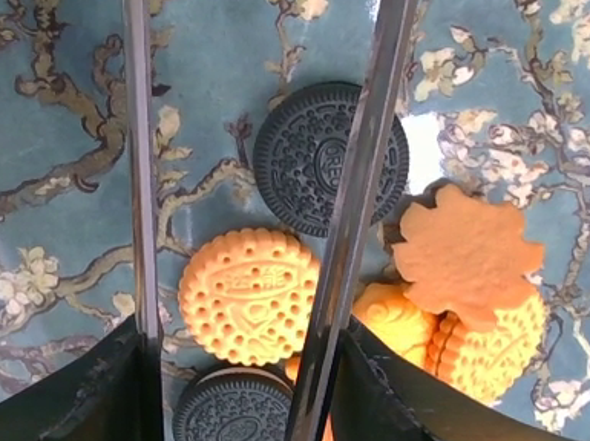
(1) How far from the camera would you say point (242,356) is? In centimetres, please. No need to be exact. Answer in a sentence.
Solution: I'd say 20 centimetres.
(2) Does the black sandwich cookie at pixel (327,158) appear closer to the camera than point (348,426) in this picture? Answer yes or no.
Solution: No.
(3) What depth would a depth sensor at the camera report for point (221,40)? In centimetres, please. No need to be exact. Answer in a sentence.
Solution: It's about 17 centimetres away.
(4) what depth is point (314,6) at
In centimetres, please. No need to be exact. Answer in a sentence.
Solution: The depth is 17 centimetres.
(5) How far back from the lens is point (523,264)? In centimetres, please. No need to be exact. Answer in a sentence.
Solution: The camera is 18 centimetres from point (523,264).
